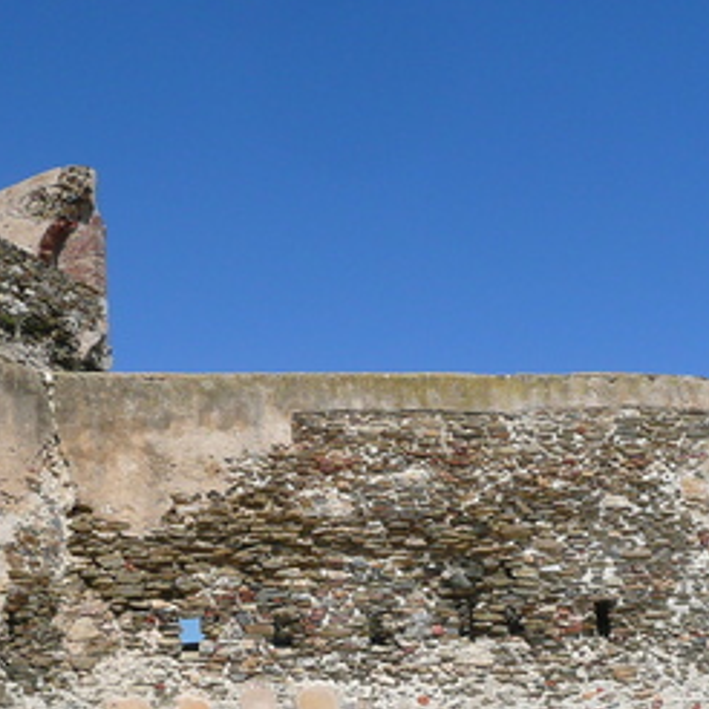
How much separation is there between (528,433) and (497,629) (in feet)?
5.44

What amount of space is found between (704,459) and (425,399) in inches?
94.0

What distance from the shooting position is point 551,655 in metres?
8.65

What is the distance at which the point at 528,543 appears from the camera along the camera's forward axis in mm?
9021

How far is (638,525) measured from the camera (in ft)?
30.1

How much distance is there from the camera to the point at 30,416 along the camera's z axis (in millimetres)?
8748

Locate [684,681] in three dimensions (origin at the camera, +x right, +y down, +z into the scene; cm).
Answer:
(258, 254, 867)

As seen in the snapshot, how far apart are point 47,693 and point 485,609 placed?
3.37m

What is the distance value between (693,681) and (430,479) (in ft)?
8.53

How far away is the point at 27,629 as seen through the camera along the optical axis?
8.17 meters

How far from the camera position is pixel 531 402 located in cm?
952

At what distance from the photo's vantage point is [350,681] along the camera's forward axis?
850 centimetres

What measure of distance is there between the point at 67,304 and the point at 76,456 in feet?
6.40

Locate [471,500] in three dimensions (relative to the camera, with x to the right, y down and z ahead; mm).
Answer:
(936, 1162, 9130)

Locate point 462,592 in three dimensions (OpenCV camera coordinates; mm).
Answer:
(849, 1852, 8828)

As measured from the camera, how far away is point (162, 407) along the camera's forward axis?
30.0ft

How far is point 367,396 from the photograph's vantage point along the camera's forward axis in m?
9.37

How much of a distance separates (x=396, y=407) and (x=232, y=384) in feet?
4.37
